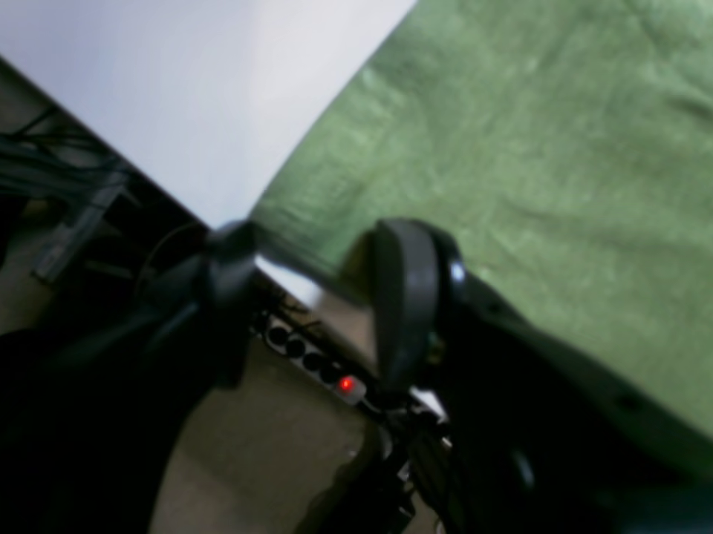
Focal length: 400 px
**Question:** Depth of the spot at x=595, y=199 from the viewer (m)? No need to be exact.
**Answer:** Somewhere near 0.14 meters.

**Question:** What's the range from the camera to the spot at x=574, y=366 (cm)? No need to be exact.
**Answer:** About 6 centimeters.

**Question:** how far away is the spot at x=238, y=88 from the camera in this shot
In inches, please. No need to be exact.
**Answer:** The camera is 5 inches from the spot at x=238, y=88.

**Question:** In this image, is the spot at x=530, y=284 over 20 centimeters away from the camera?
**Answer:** no

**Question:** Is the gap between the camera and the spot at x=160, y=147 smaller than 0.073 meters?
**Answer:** no

